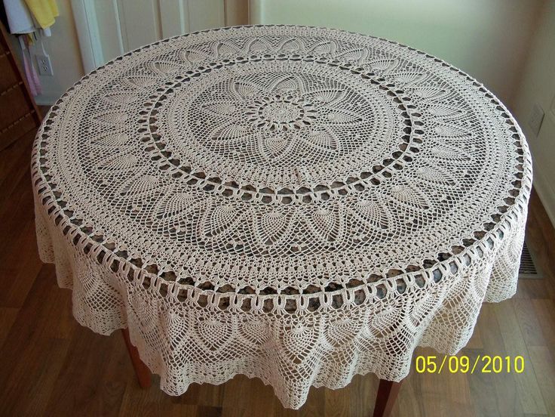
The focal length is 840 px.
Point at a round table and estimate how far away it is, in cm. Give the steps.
Pixel: (280, 203)
Edges: (35, 199), (525, 211)
Apparent size = sqrt((525 - 35)^2 + (211 - 199)^2) = 490 px
True size: about 102.0 cm
Depth = focal length * true size / apparent size = 840 * 102.0 / 490 = 174.9 cm
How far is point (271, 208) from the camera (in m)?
1.71
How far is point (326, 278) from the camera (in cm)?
157.5
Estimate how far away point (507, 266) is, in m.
1.77
